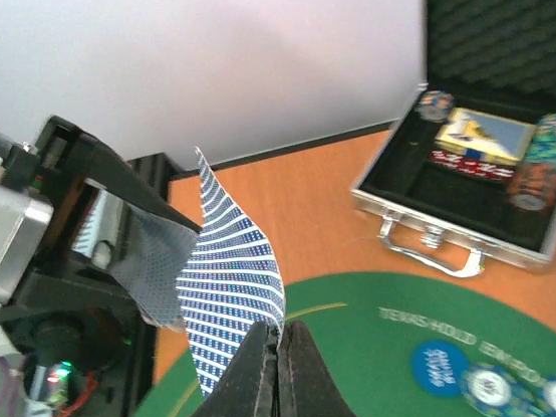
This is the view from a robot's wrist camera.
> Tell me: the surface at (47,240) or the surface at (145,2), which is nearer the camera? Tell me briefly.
The closer one is the surface at (47,240).
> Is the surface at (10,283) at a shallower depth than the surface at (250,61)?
Yes.
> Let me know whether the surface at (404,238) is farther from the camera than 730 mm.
No.
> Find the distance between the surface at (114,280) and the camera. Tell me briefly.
The camera is 231 mm from the surface at (114,280).
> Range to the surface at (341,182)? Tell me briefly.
514 mm.
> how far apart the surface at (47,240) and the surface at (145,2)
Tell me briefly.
350 mm or so.
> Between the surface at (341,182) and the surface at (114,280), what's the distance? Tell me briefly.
They're about 344 mm apart.
